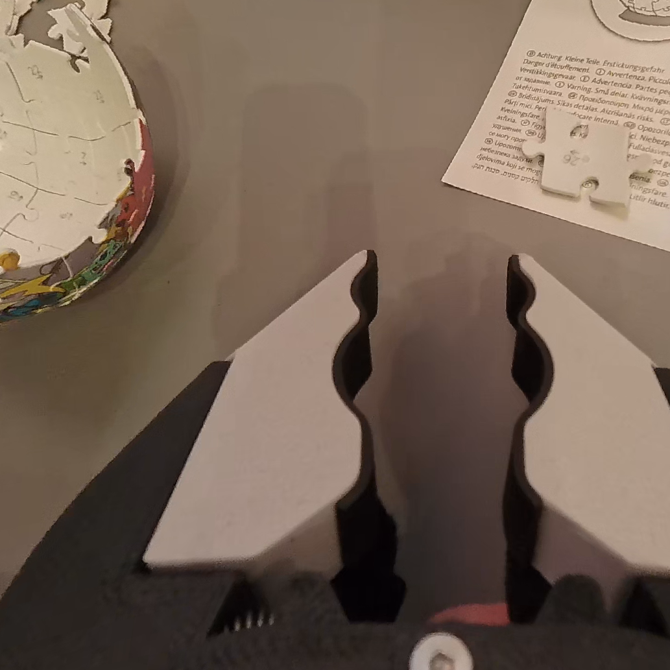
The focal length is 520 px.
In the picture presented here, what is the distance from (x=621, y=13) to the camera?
0.15m

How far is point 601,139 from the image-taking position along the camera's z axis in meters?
0.14

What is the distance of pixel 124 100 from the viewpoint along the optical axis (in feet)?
0.73

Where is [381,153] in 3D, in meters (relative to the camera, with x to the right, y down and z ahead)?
(0.019, -0.067, 0.188)

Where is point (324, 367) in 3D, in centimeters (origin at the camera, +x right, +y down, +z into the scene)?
(0.0, 0.5, 9.5)

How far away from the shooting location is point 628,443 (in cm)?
7.2

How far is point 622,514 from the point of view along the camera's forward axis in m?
0.06

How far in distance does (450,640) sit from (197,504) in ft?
0.12

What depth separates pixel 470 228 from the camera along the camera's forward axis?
161 millimetres

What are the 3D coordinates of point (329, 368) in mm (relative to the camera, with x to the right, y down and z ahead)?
(0, 5, 95)

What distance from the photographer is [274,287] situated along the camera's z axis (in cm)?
19.7

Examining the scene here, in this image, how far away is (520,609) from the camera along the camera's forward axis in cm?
12.7

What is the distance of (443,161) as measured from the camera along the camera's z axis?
17.3cm
